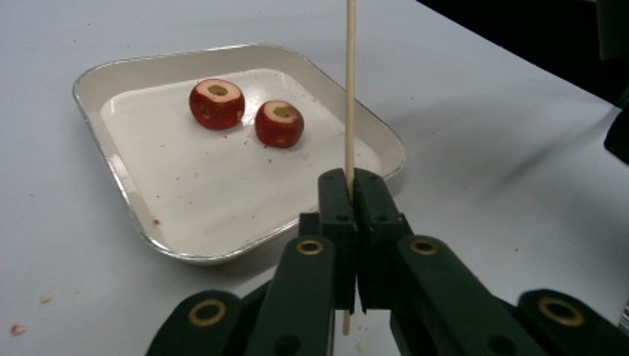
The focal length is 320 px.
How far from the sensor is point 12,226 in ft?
0.433

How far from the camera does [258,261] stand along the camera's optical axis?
0.472 feet

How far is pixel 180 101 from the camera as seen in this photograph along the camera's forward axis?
0.672ft

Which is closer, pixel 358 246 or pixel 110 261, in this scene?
pixel 358 246

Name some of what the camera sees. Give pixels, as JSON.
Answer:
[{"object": "skewer", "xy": [350, 89]}]

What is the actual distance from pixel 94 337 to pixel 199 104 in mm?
120

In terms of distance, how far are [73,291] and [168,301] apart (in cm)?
3.5

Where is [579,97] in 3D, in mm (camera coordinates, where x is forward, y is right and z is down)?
(360, 298, -92)

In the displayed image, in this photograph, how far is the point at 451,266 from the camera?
63mm

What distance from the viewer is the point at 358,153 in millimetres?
206

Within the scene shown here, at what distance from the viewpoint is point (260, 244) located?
5.14 inches

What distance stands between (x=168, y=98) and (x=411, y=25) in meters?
0.332

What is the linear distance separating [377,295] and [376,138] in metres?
0.146

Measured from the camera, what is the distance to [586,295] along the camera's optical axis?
0.169 m

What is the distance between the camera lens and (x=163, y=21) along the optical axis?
0.278m

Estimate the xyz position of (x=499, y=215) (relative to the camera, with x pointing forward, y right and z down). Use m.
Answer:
(0.199, 0.114, 0.023)

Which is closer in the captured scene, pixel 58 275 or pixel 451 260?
pixel 451 260

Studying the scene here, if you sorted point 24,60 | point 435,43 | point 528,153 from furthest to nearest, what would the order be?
point 435,43 → point 528,153 → point 24,60
